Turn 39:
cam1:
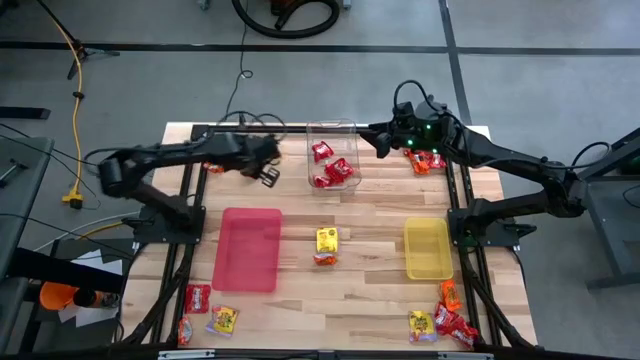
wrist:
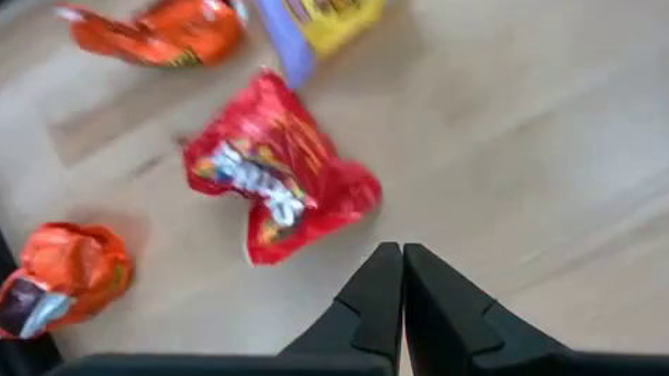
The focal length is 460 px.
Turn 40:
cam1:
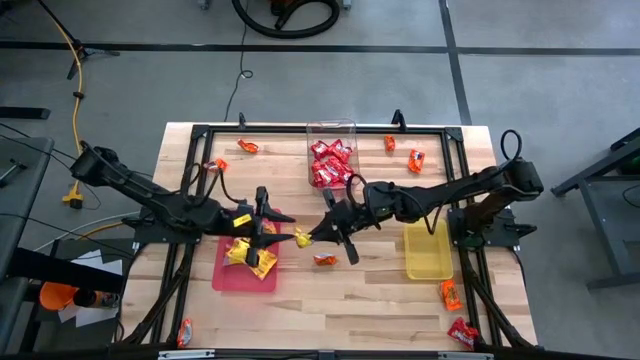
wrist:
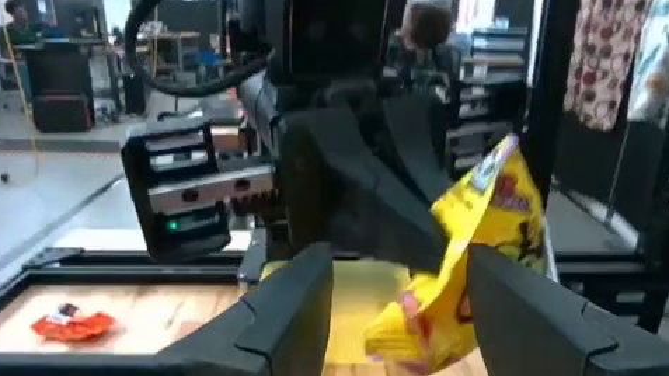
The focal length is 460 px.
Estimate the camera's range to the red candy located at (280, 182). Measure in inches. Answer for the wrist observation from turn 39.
8.1 in
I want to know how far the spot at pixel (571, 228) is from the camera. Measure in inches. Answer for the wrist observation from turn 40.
116.1 in
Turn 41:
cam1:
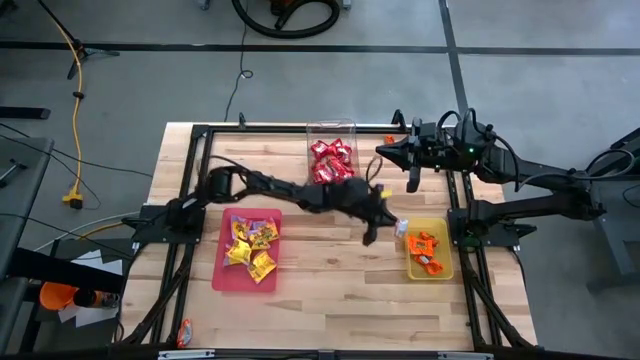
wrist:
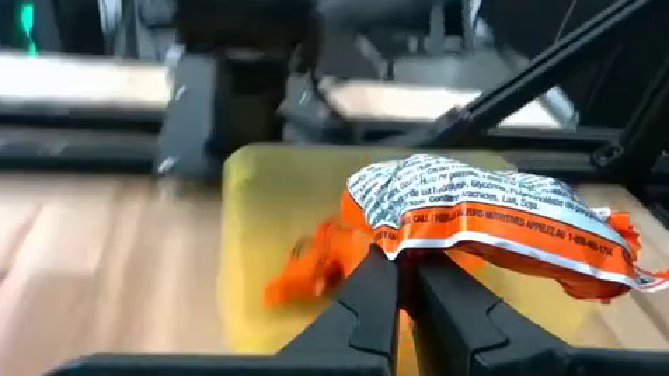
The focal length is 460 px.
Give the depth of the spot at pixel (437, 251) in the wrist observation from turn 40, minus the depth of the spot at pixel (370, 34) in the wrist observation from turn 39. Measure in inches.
-3.3 in
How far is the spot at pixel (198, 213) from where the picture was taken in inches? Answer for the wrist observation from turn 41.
12.6 in
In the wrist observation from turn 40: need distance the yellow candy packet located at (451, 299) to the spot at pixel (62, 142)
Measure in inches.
217.8 in
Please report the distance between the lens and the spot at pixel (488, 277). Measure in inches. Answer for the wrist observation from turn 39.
8.1 in
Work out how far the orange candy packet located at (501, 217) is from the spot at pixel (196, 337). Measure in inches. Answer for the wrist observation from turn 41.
7.9 in
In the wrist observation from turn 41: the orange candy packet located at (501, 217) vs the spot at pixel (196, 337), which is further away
the spot at pixel (196, 337)
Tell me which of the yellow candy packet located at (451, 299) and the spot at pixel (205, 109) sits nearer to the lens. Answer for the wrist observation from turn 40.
the yellow candy packet located at (451, 299)
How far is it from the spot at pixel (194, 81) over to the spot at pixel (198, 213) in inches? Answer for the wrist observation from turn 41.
6.0 in
